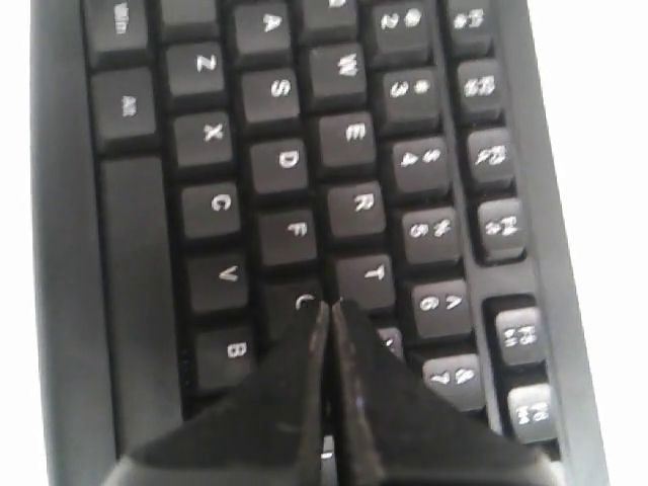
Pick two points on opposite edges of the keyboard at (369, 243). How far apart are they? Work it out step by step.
Physical size ≈ 14.3 cm
Edges: (35, 243), (566, 243)
Size in the image = 566 − 35 = 531 px
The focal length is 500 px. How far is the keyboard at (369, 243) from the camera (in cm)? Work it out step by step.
Depth = focal length × physical size / size in the image = 500 × 14.3 / 531 = 13.5 cm
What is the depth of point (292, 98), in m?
0.14
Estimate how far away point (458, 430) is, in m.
0.06
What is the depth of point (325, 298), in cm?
13.2
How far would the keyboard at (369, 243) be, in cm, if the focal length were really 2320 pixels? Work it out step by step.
Depth = focal length × physical size / size in the image = 2320 × 14.3 / 531 = 62.5 cm
